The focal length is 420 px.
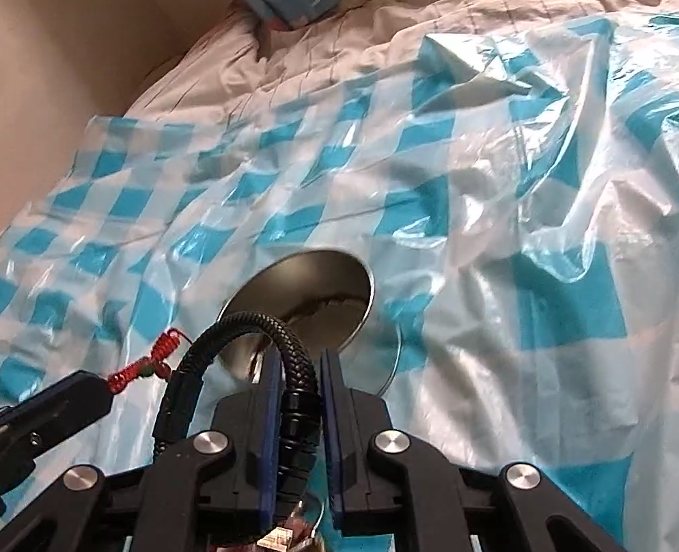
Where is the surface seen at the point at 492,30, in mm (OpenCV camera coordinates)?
(206, -314, 454)

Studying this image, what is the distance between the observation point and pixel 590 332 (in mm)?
169

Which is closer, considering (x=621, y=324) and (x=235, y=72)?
(x=621, y=324)

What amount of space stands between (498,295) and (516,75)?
287 mm

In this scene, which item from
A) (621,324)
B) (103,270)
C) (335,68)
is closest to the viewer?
(621,324)

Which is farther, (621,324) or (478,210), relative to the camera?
(478,210)

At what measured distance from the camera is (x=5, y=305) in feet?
1.358

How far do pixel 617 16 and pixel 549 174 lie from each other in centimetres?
34.7

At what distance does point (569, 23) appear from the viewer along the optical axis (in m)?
0.381

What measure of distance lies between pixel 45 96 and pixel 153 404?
927mm

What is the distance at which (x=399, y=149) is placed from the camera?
15.13 inches

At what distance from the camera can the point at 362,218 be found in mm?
334

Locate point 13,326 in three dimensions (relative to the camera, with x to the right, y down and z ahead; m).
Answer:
(-0.392, 0.067, 0.395)

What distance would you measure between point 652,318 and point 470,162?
19.3 cm

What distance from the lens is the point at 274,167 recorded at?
1.646 feet

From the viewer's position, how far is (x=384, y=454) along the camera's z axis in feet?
0.260

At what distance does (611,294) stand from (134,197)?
23.84 inches

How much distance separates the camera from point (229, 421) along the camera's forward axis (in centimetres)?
9.2

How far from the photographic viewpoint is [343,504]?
69mm

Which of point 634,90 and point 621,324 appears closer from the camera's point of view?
point 621,324

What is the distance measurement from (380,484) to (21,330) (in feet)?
1.640

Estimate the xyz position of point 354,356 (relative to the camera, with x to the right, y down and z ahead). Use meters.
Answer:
(0.008, 0.039, 0.200)

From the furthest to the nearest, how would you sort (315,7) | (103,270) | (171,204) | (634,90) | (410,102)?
(315,7) → (171,204) → (103,270) → (410,102) → (634,90)
